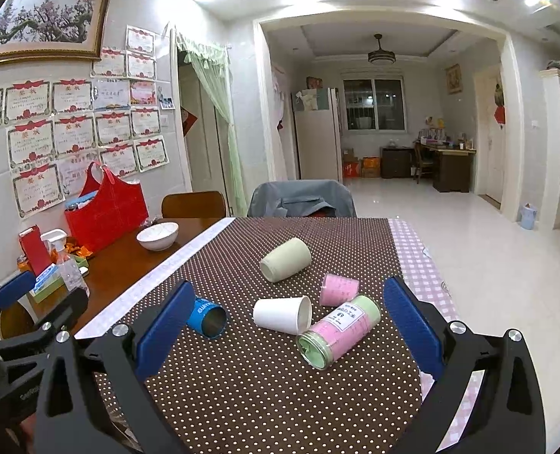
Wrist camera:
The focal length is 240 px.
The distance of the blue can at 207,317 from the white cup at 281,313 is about 131 millimeters.
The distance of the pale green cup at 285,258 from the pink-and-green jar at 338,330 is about 242 millimeters.
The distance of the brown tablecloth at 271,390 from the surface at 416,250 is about 509 millimeters.
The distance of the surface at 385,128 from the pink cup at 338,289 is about 4930 millimeters.
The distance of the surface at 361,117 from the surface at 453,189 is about 2453 millimeters.
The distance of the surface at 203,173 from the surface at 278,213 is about 1723 millimeters.
